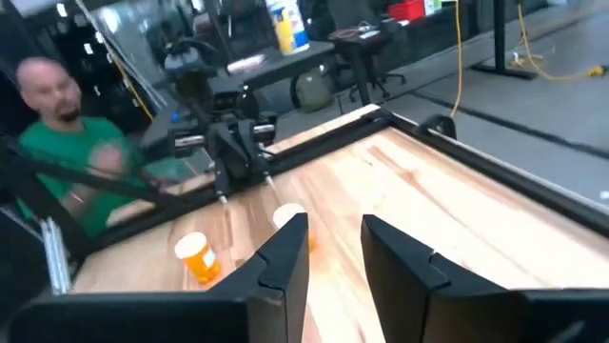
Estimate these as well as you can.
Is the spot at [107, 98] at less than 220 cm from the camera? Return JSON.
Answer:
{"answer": false}
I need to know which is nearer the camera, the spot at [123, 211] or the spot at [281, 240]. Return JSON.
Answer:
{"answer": "spot at [281, 240]"}
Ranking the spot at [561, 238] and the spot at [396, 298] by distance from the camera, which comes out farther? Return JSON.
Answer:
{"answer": "spot at [561, 238]"}
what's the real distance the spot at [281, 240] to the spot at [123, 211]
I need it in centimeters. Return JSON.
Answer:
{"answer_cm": 81.9}
